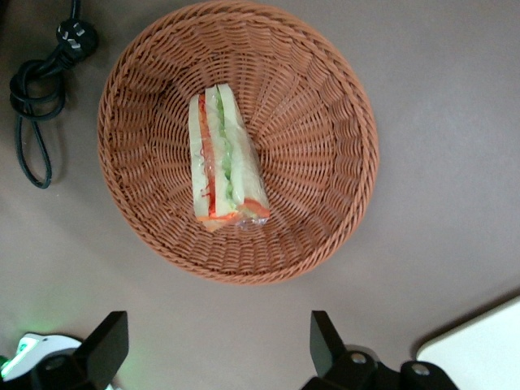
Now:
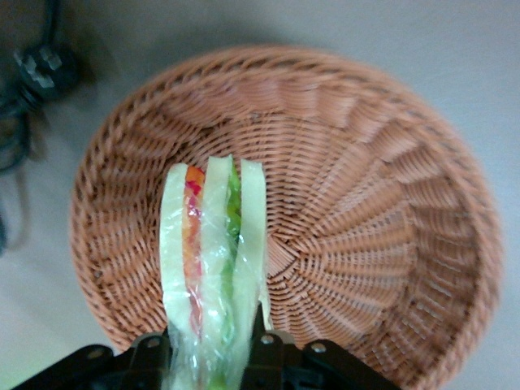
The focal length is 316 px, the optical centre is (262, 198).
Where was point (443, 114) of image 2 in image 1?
[338, 41]
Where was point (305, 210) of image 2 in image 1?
[255, 117]
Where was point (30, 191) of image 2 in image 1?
[66, 133]
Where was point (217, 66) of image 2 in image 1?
[182, 16]
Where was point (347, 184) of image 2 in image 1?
[280, 96]
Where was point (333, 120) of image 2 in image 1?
[264, 50]
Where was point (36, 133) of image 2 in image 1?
[69, 89]
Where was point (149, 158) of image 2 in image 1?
[146, 91]
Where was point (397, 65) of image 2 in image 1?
[303, 10]
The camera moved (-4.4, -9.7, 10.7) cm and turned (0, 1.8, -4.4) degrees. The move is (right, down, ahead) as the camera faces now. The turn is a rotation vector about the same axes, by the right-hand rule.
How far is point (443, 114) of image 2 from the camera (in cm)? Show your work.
In image 1: (338, 41)
Lens distortion: small
Corrected for the turn = (338, 41) rotated by (0, -1.8, 4.4) degrees = (339, 48)
Disparity in x = 339 - 443 = -104 px
Pixels from centre = 339 - 262 = 77 px
Depth = (focal length × move right - pixels from centre × move ahead) / disparity = (316 × (-4.4) - 77 × 10.7) / (-104) = (-1390.4 - 823.9) / (-104) = -2214.3 / (-104) = 21.3 cm
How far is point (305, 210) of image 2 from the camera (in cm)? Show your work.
In image 1: (255, 117)
Lens distortion: small
Corrected for the turn = (255, 117) rotated by (0, -1.8, 4.4) degrees = (251, 116)
Disparity in y = 116 - 210 = -94 px
Pixels from centre = 116 - 198 = -82 px
Depth = (focal length × move down - pixels from centre × move ahead) / disparity = (316 × (-9.7) - (-82) × 10.7) / (-94) = (-3065.2 - (-877.4)) / (-94) = -2187.8 / (-94) = 23.3 cm
